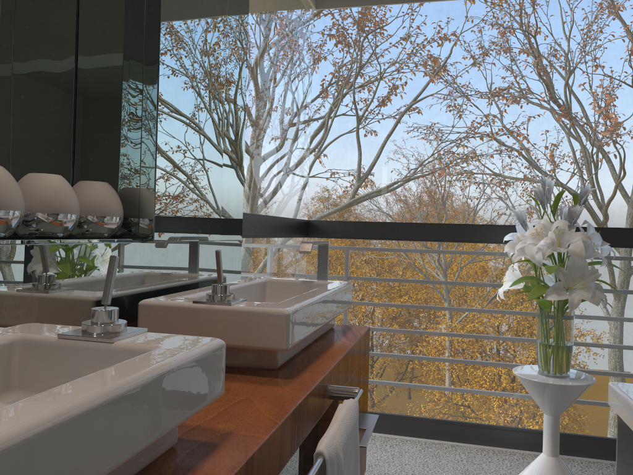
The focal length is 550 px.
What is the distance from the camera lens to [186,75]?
1.47 meters

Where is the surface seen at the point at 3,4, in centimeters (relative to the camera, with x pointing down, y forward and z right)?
(-49, 117, -67)

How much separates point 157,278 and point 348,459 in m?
0.68

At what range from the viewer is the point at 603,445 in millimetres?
2553

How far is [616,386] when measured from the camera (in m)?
1.94

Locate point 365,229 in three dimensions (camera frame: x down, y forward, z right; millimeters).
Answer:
(-15, 2831, 251)

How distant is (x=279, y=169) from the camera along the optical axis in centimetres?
433

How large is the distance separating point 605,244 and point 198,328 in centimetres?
164

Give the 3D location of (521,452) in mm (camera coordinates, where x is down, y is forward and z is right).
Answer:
(1050, 2612, 977)

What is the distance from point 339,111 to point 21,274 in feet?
15.0

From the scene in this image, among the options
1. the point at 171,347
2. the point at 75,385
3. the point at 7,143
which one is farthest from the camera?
the point at 7,143

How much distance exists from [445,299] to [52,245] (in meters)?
35.8

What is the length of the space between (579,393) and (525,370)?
0.22m

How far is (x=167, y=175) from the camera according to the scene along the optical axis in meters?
1.39

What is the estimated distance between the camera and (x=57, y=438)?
0.47 meters

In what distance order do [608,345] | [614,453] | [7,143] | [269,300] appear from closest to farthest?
1. [7,143]
2. [269,300]
3. [614,453]
4. [608,345]

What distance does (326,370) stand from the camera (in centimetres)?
124

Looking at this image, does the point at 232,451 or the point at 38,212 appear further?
the point at 38,212

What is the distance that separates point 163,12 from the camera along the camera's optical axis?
1.35 m

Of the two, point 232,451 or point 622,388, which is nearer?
point 232,451

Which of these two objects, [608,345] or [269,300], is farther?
[608,345]

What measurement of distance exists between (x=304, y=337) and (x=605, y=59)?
4066 mm

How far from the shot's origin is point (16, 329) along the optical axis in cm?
83
